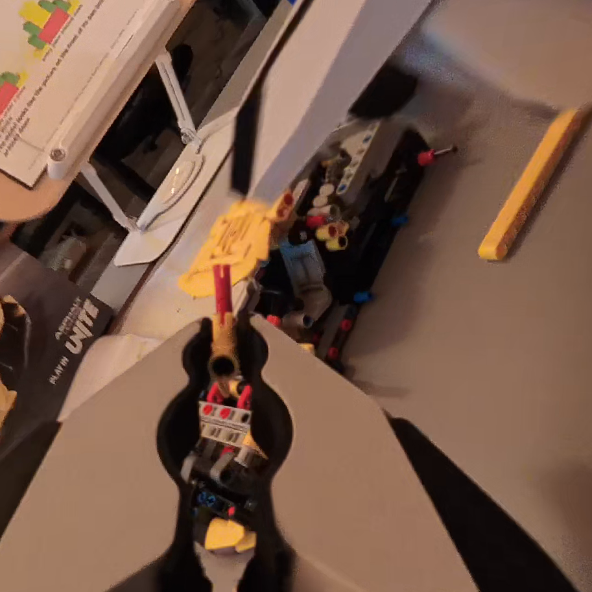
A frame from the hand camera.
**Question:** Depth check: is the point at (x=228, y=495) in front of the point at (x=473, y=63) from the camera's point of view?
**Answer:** no

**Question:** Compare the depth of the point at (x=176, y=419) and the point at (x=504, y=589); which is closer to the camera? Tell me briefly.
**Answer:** The point at (x=504, y=589), by the look of it.

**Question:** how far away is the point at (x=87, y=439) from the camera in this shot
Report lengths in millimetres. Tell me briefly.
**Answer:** Estimated at 84 millimetres.

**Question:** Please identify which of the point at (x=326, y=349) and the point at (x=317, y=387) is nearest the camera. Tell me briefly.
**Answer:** It looks like the point at (x=317, y=387) is nearer.

